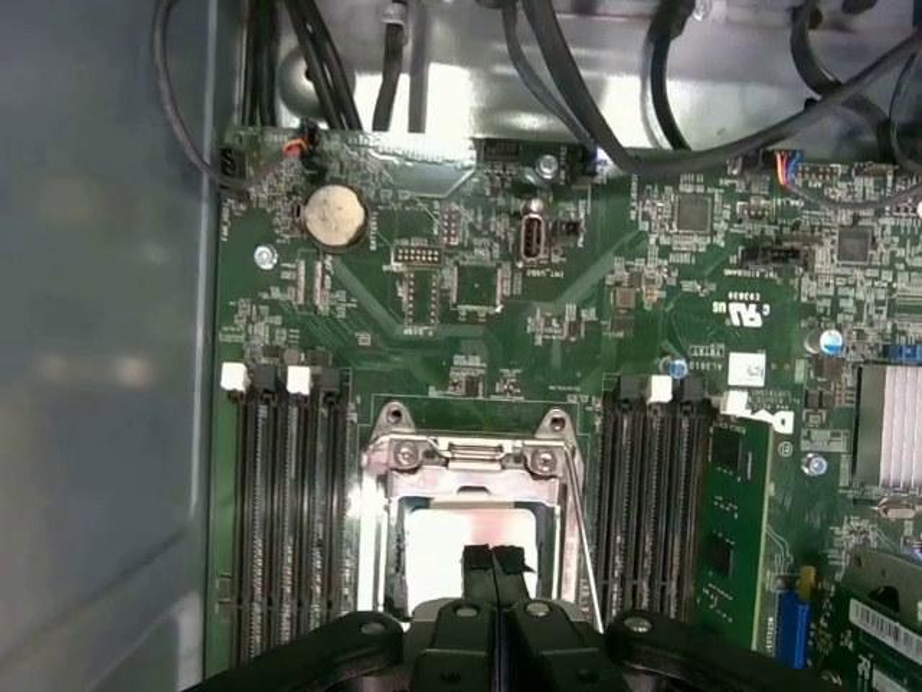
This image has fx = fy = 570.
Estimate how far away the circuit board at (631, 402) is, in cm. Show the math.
Real size: about 22.6 cm
Edge pixels: (215, 402), (860, 402)
Size in the image = 860 - 215 = 645 px
Depth = focal length * real size / size in the image = 570 * 22.6 / 645 = 20.0 cm
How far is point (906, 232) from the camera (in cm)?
20.0
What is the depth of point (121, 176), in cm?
14.0
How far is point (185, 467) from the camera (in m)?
0.18
